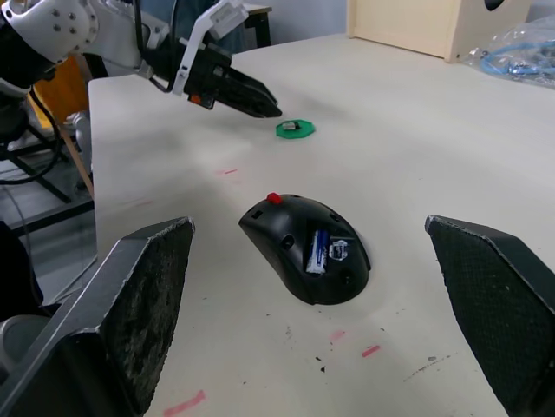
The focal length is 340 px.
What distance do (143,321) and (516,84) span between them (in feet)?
1.96

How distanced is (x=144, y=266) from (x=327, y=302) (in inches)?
6.24

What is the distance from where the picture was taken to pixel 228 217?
0.949ft

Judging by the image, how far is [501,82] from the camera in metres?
0.50

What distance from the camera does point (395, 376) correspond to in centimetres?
16.9

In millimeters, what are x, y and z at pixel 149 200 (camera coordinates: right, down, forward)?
(-121, -3, 324)

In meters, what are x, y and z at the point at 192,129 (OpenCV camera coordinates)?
(-0.110, -0.098, 0.446)

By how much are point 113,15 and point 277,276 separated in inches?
11.21

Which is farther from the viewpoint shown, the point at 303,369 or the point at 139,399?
the point at 303,369

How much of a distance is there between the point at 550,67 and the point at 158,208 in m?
0.55

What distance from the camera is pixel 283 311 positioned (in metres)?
0.21

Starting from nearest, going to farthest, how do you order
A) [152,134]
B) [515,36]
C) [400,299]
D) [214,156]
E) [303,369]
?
[303,369] < [400,299] < [214,156] < [152,134] < [515,36]

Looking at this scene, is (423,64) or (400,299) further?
(423,64)

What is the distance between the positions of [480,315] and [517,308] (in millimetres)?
13

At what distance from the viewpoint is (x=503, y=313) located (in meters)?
0.07

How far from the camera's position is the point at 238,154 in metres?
0.38

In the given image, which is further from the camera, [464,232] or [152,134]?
[152,134]

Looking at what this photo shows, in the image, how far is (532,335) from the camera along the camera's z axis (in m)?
0.06

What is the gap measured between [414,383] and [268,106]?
1.073ft

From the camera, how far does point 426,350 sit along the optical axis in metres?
0.18

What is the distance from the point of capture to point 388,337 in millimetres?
187

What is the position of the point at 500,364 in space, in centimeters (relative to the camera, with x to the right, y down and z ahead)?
(4.8, 3.4, 7.0)

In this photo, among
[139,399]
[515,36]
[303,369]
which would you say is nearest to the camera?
[139,399]
